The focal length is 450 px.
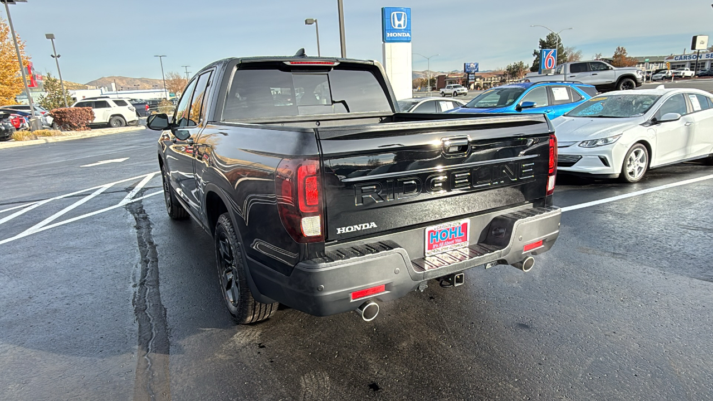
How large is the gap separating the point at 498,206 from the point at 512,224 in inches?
7.3

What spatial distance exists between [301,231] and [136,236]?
4.18 m

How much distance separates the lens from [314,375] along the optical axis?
2748mm

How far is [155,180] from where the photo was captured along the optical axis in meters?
9.89

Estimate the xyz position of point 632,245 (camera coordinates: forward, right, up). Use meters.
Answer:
(4.68, 2.85, -0.47)

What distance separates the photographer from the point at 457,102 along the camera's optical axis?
47.0 feet

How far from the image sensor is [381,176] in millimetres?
2555

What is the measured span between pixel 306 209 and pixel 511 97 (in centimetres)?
1092

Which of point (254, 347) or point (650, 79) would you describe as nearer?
point (254, 347)

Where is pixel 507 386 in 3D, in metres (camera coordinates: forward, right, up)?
(2.58, 0.86, -1.06)

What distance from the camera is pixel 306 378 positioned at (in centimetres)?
272

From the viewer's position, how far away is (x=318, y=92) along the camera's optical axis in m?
4.32

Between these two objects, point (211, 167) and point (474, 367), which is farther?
point (211, 167)

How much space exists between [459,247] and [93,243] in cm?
465

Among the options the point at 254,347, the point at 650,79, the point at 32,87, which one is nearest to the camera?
the point at 254,347

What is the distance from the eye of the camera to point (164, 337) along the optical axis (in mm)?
3248

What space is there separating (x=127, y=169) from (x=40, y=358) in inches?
379

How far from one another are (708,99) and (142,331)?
9.83 metres

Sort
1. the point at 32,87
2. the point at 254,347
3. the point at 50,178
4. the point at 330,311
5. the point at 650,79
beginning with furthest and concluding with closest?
the point at 650,79 > the point at 32,87 > the point at 50,178 > the point at 254,347 > the point at 330,311

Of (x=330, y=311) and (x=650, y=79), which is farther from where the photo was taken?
(x=650, y=79)

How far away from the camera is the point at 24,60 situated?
97.2 feet

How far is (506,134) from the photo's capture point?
3004 millimetres

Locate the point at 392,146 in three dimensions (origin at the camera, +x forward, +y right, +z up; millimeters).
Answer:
(2555, 206, 306)
